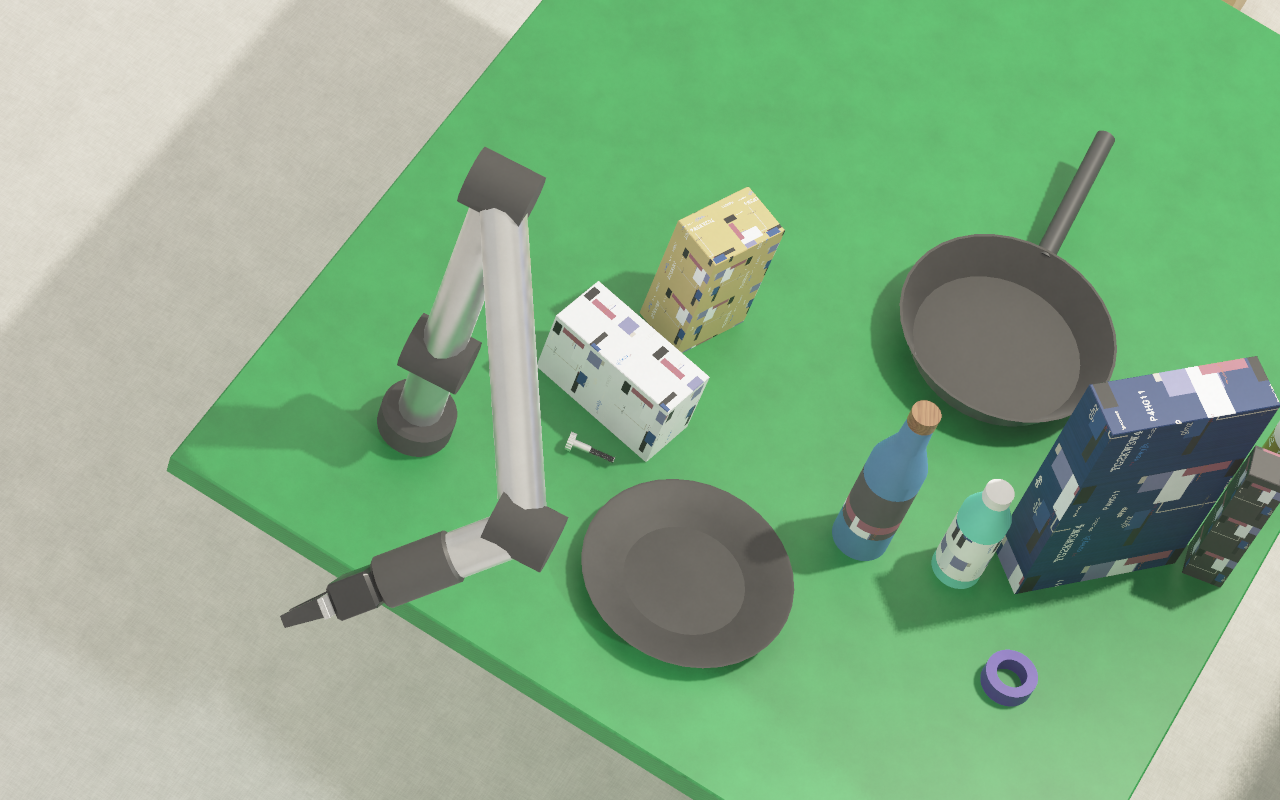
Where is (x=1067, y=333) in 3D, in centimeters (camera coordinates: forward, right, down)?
(429.2, 45.8, -7.1)

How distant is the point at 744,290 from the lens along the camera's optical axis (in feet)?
13.55

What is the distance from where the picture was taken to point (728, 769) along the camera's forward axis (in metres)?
3.90

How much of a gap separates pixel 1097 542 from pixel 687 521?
41.5 cm

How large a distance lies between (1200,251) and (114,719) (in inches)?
53.57

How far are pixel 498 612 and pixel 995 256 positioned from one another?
73.1 centimetres

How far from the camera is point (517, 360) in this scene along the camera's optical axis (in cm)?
371.1

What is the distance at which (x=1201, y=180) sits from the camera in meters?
4.46

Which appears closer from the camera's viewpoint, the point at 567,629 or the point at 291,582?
the point at 567,629

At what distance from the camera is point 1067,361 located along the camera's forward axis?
4271 millimetres

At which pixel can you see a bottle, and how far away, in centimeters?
[974, 535], 400.1 centimeters

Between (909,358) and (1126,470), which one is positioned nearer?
(1126,470)

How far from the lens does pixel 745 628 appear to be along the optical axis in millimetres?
3980

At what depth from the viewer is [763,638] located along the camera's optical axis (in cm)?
396.9

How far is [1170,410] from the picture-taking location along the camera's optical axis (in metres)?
3.88

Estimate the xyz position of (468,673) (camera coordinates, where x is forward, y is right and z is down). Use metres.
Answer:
(4.804, -0.205, 0.328)

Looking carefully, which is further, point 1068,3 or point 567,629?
point 1068,3

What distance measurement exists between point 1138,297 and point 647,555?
0.69 metres

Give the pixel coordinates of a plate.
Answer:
[687,573]
